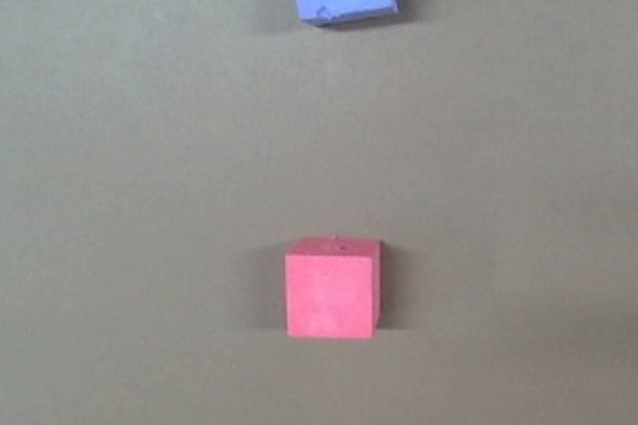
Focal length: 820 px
> Depth to the red-pink block, please.
57 cm
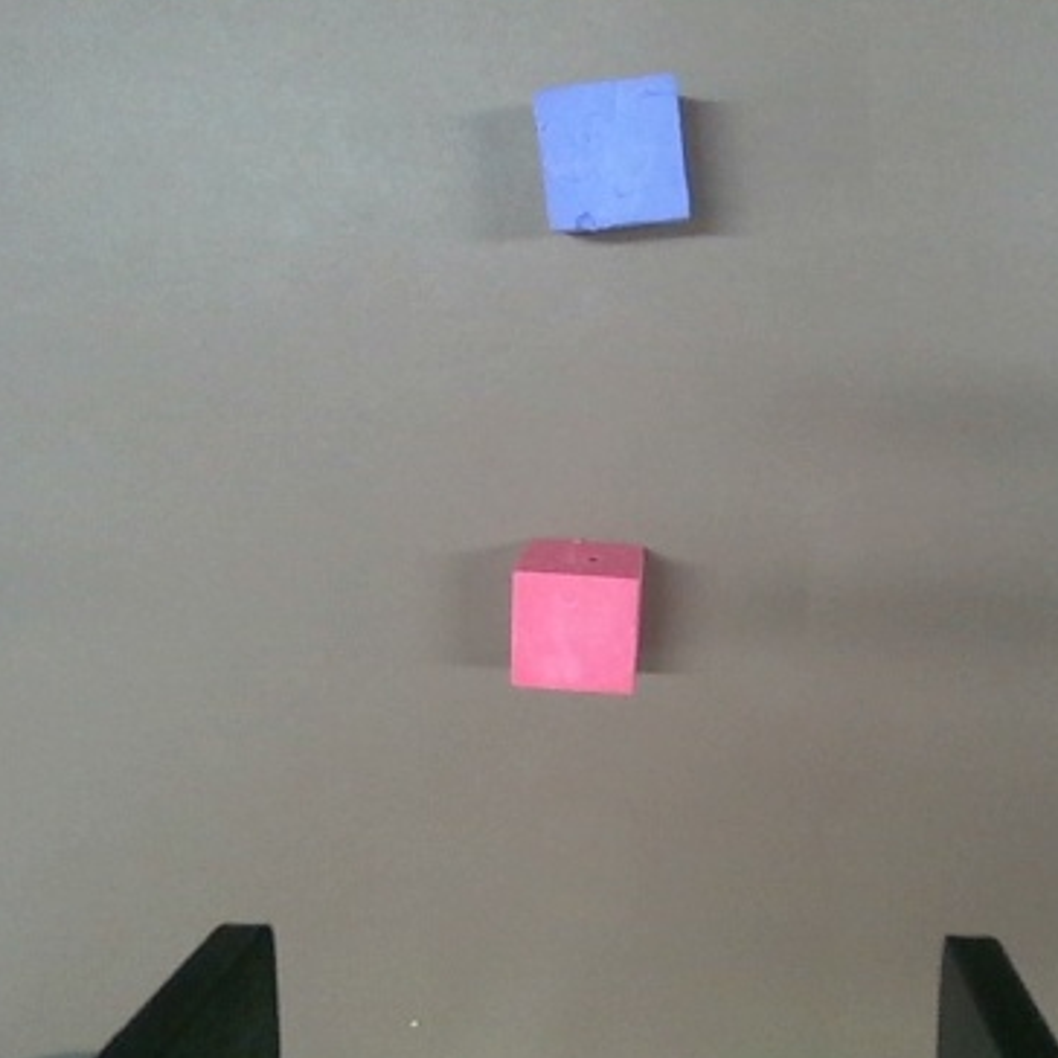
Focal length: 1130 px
> Depth to the purple-blue block at [608, 138], please.
48 cm
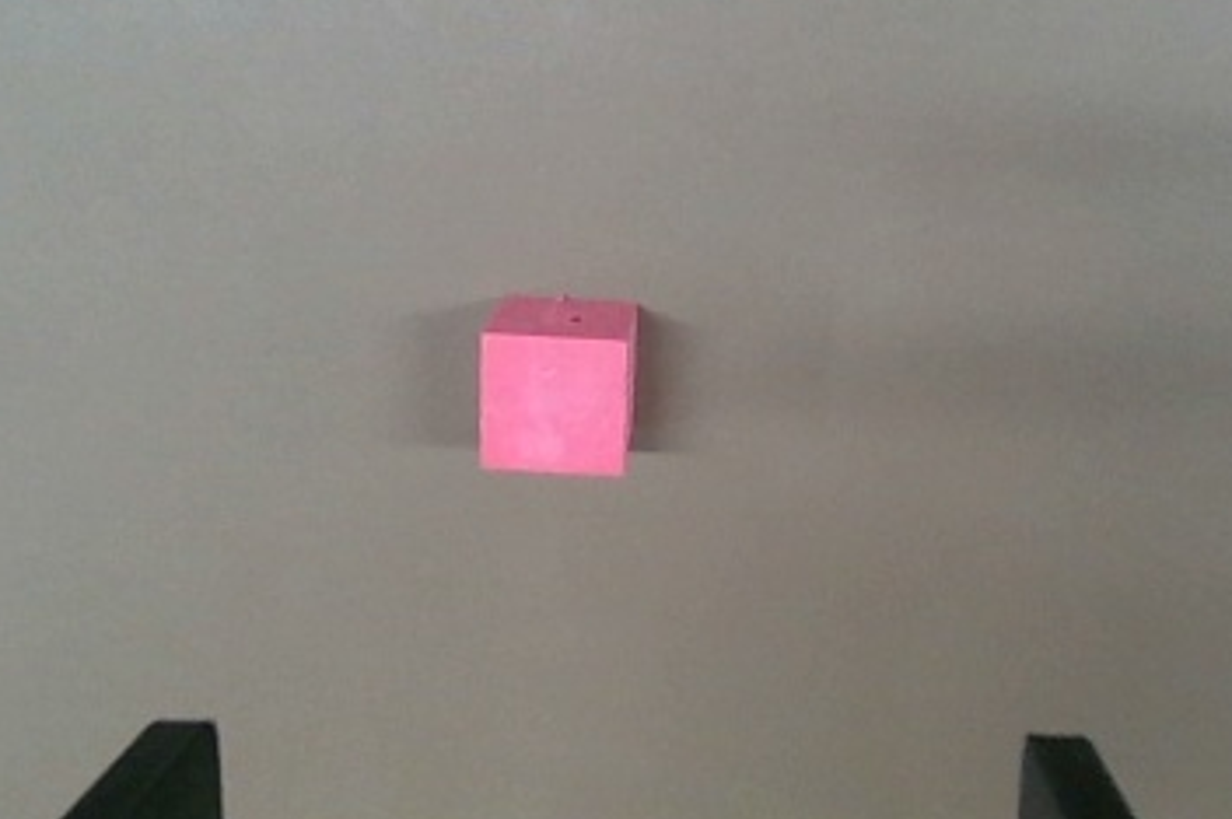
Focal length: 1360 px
> Depth to the red-pink block, please.
55 cm
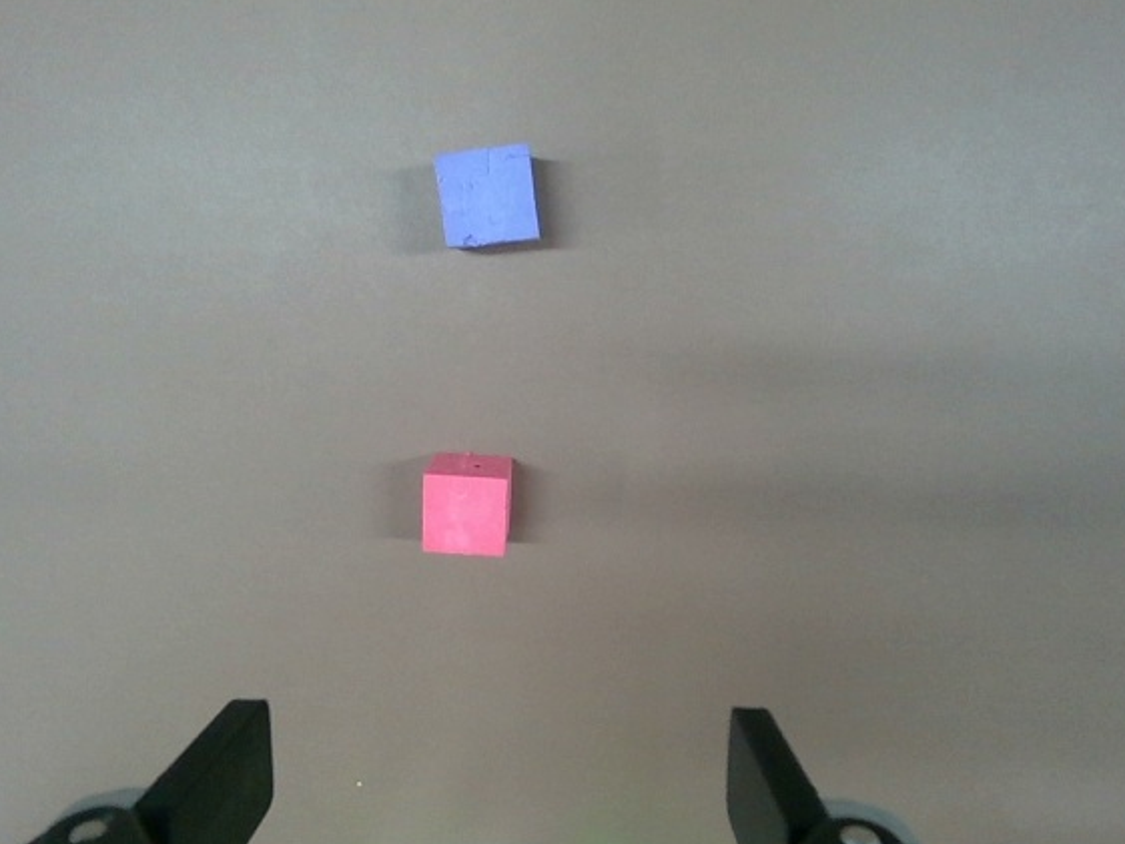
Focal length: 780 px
> Depth to the red-pink block at [466, 488], please.
55 cm
